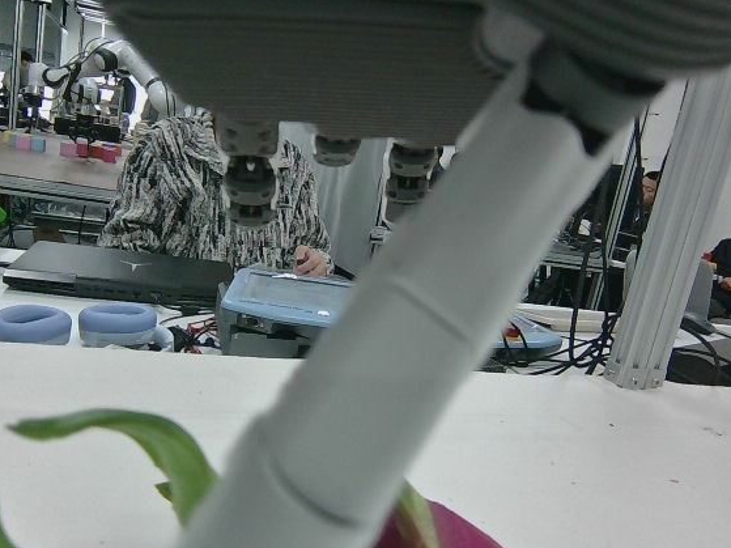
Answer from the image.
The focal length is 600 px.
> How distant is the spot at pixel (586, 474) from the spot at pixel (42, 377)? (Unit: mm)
442 mm
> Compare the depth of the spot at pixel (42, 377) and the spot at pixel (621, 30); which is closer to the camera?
the spot at pixel (621, 30)
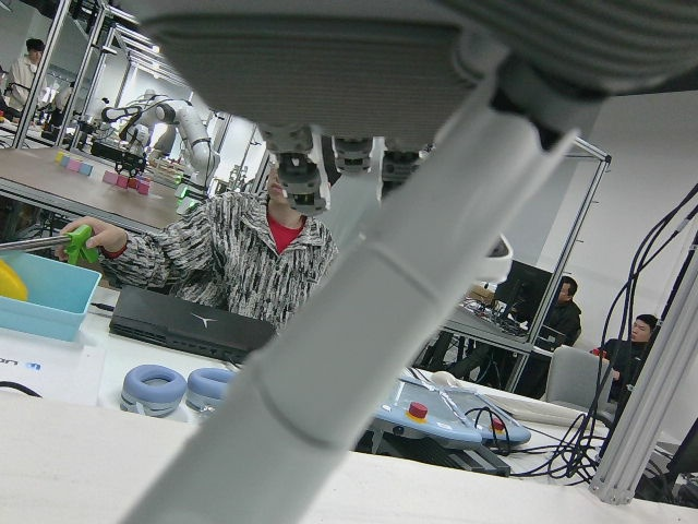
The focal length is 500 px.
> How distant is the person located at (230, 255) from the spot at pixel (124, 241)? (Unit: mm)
304 mm
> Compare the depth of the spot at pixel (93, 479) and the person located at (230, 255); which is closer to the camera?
the spot at pixel (93, 479)
